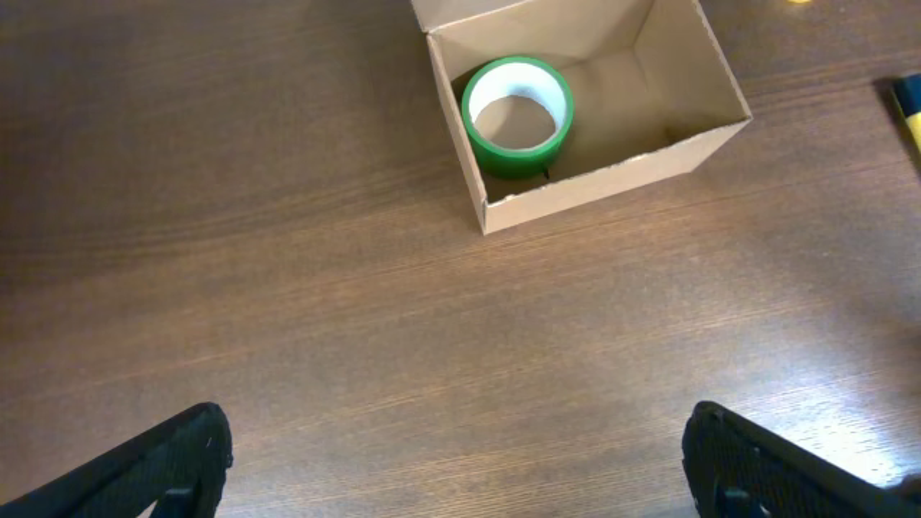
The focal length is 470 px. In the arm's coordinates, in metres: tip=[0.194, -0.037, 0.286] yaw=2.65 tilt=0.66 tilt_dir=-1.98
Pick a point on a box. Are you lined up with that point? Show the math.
Box: pixel (631, 49)
Spot straight below the gripper: (484, 372)
Error right in the picture ≈ 0.139 m
Error up in the picture ≈ 0.297 m
Picture right, in the arm's axes = (cos(yaw), sin(yaw)) = (cos(2.65), sin(2.65)) = (-0.882, 0.472)
Picture up, in the arm's axes = (-sin(yaw), cos(yaw)) = (-0.472, -0.882)
Move = error right * picture right + error up * picture up = 0.139 * (-0.882, 0.472) + 0.297 * (-0.472, -0.882) = (-0.263, -0.196) m
New position = tip + move = (0.194, -0.037) + (-0.263, -0.196) = (-0.069, -0.233) m
Length of the move = sqrt((-0.263)^2 + (-0.196)^2) = 0.328 m
Lined up (within 0.02 m)? 0.328 >= 0.02, so no
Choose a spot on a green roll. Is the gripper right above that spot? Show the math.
Green roll: pixel (520, 76)
Spot straight below the gripper: (484, 372)
Error right in the picture ≈ 0.032 m
Error up in the picture ≈ 0.244 m
Picture right, in the arm's axes = (cos(yaw), sin(yaw)) = (cos(2.65), sin(2.65)) = (-0.882, 0.472)
Picture up, in the arm's axes = (-sin(yaw), cos(yaw)) = (-0.472, -0.882)
Move = error right * picture right + error up * picture up = 0.032 * (-0.882, 0.472) + 0.244 * (-0.472, -0.882) = (-0.143, -0.200) m
New position = tip + move = (0.194, -0.037) + (-0.143, -0.200) = (0.051, -0.237) m
Length of the move = sqrt((-0.143)^2 + (-0.200)^2) = 0.246 m
Lined up (within 0.02 m)? 0.246 >= 0.02, so no
